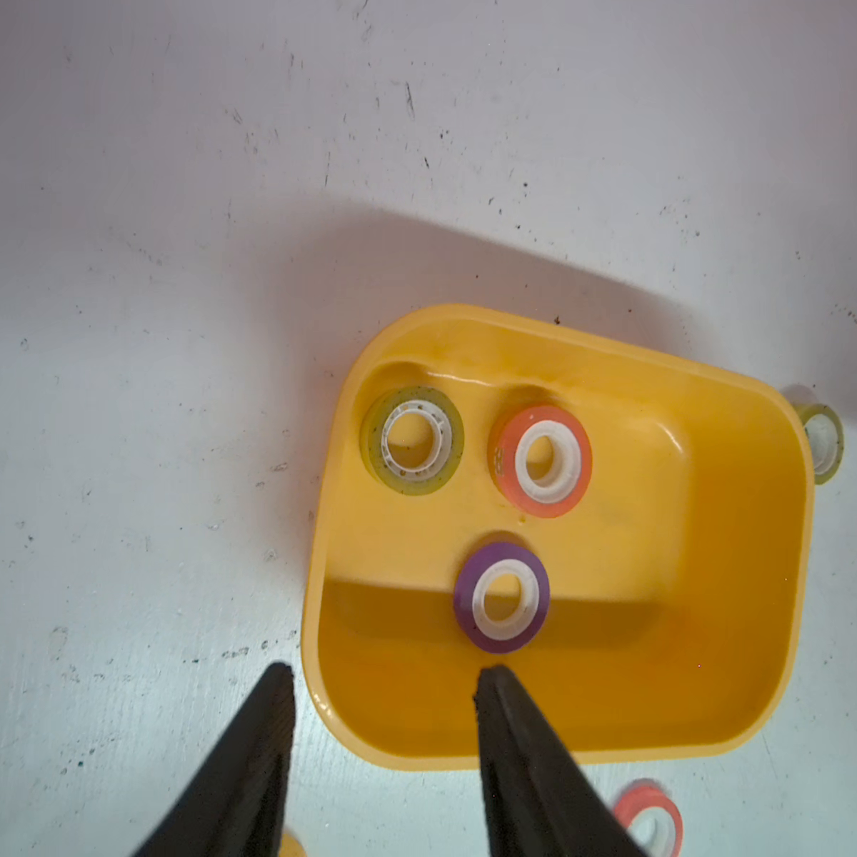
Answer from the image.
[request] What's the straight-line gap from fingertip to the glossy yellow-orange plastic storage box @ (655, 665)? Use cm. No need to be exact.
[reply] 23 cm
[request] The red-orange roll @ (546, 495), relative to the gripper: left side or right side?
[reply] right
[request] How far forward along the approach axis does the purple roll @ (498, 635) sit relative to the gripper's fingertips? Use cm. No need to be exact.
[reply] 11 cm
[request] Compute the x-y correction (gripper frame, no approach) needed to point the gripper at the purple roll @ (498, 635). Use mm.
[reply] right by 61 mm / down by 118 mm
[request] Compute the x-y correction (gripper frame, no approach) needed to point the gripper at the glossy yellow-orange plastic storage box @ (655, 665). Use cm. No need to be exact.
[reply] right by 15 cm / down by 14 cm
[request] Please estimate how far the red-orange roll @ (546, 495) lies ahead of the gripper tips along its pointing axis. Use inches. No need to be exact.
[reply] 6 in
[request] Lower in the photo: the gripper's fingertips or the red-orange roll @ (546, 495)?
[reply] the gripper's fingertips
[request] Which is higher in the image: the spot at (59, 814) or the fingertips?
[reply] the fingertips
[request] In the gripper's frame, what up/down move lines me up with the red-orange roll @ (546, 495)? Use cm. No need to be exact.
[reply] down by 6 cm
